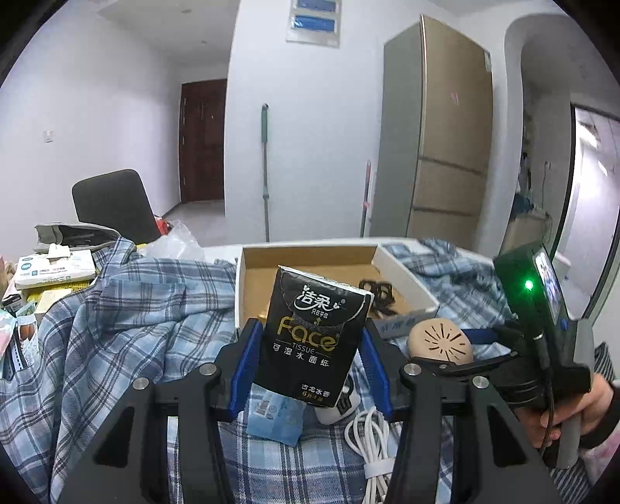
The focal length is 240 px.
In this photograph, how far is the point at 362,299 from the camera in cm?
11.3

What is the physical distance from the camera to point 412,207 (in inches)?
41.70

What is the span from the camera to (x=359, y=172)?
141.1 centimetres

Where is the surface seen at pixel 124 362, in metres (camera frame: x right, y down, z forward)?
(-0.188, 0.102, 0.171)

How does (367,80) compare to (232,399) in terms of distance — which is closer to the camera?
(232,399)

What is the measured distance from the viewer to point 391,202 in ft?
4.175

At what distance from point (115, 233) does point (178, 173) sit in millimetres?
3816

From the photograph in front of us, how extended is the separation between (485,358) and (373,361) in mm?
253

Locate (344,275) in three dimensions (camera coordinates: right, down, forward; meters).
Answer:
(0.056, 0.022, 0.388)

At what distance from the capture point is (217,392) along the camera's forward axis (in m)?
0.068

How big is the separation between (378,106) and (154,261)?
150.8cm

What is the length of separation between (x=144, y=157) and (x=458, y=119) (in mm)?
3119

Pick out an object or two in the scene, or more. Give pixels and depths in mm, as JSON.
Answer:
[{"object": "cardboard tray", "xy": [407, 279], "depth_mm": 332}, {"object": "light blue pack", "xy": [275, 419], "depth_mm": 146}, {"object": "plaid cloth", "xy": [136, 330], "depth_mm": 214}, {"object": "chair", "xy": [112, 202], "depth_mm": 642}, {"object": "bun", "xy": [440, 341], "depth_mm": 212}]

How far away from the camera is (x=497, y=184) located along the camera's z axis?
3.780ft

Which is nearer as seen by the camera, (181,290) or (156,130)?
(181,290)

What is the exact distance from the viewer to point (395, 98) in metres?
1.044

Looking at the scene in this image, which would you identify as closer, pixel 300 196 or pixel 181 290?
pixel 181 290

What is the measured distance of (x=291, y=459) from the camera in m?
0.136
